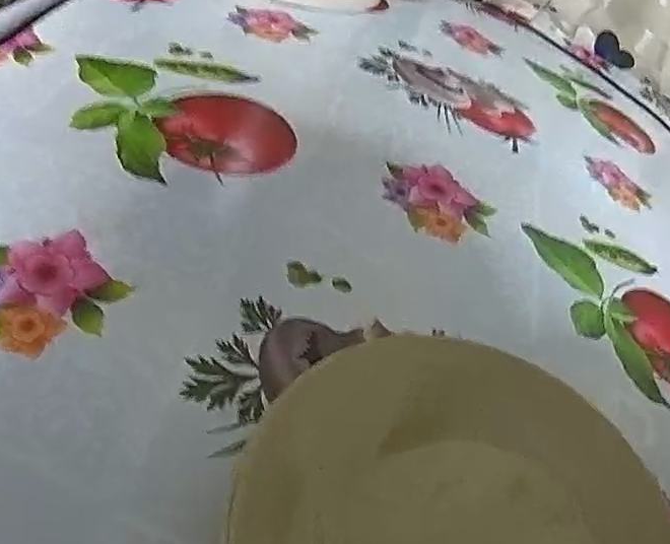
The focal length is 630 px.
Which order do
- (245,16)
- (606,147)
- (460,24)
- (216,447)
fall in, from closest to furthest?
(216,447), (245,16), (606,147), (460,24)

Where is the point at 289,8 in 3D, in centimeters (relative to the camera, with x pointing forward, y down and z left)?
(41.1, -18.7, 3.0)

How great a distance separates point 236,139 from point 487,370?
0.163 meters

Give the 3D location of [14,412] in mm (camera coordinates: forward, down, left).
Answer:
(168, 38, 97)

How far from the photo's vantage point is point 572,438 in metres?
0.182

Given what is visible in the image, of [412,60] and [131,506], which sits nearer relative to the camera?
[131,506]

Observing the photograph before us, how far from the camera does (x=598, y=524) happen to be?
0.169 metres

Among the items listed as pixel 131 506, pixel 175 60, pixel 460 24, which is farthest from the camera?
pixel 460 24

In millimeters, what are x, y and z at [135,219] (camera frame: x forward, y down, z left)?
(233, -23, 76)

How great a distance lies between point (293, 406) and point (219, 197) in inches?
4.81

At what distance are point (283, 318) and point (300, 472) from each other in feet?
0.263

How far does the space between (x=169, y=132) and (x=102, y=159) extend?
36 millimetres

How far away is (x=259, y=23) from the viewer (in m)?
0.380

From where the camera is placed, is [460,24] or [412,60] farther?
[460,24]

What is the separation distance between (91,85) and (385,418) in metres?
0.224

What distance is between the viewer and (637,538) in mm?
165

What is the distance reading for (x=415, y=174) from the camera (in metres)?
0.309

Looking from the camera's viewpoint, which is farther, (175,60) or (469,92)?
(469,92)

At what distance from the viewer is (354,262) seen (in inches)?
9.91

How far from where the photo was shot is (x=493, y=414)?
0.180 metres

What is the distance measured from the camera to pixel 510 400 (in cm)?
18.4

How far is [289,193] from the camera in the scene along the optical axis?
0.268 meters
